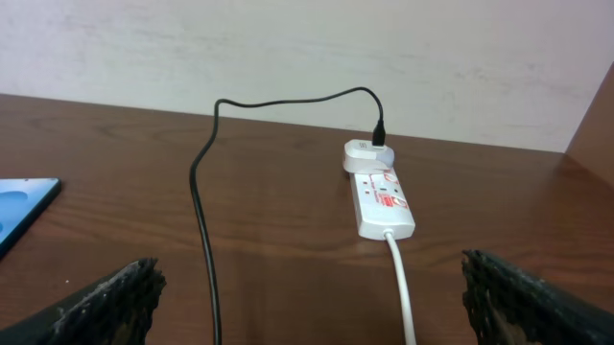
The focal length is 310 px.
**How far laterally do the gripper fingers have to travel to be aligned with the phone at (29, 195) (cm)?**
left by 31.0

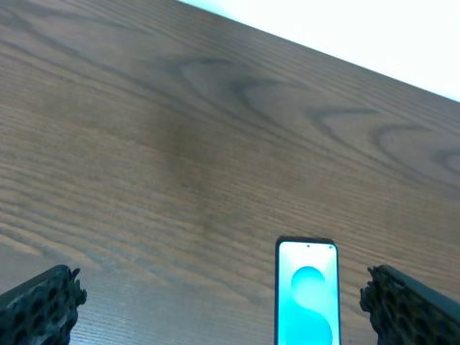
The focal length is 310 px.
**How far laterally do the gripper fingers have to travel to be aligned with the phone at (308, 324) (cm)?**
right by 9.9

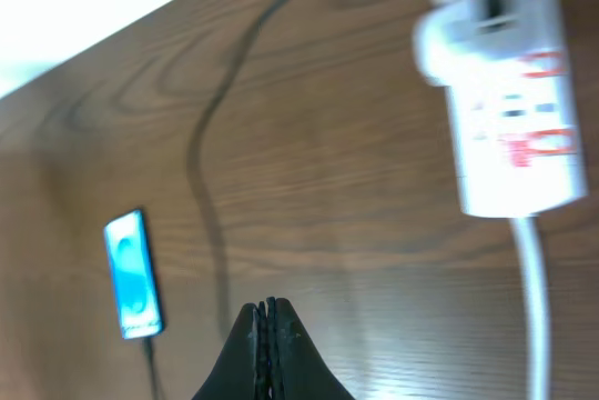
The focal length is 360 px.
**How far laterally do the gripper fingers have to travel to be aligned with the phone at (125, 229) (cm)?**
left by 17.2

